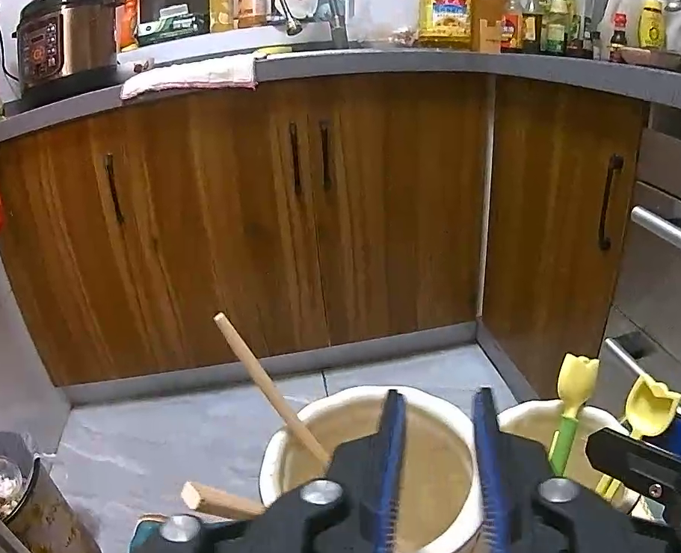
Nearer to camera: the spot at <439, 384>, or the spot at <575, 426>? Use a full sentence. Between the spot at <439, 384> and the spot at <575, 426>, the one more in the foreground is the spot at <575, 426>.
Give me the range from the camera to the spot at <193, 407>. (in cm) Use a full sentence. Measured from the camera, the spot at <193, 407> is 112.9 centimetres away.
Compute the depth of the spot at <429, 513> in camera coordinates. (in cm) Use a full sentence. From the lens, the spot at <429, 513> is about 19.1 centimetres away.
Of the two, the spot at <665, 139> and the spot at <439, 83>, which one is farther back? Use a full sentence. Measured from the camera, the farther of the spot at <665, 139> and the spot at <439, 83> is the spot at <439, 83>.
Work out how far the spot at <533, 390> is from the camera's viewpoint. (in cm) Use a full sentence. From where the picture was taken, the spot at <533, 390> is about 93.4 centimetres away.
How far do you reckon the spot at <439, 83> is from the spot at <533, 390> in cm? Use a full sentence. The straight-line distance between the spot at <439, 83> and the spot at <533, 390> is 70.6 centimetres.
